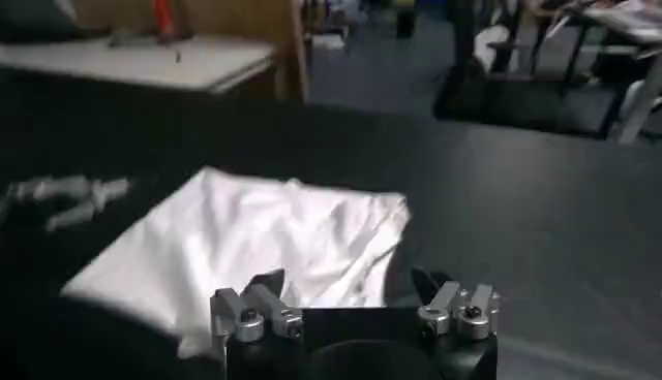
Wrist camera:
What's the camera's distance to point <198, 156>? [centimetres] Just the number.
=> 57.7
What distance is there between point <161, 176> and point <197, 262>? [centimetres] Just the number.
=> 24.7
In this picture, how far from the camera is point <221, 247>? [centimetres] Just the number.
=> 36.4
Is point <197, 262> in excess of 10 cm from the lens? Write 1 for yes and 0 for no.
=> 1
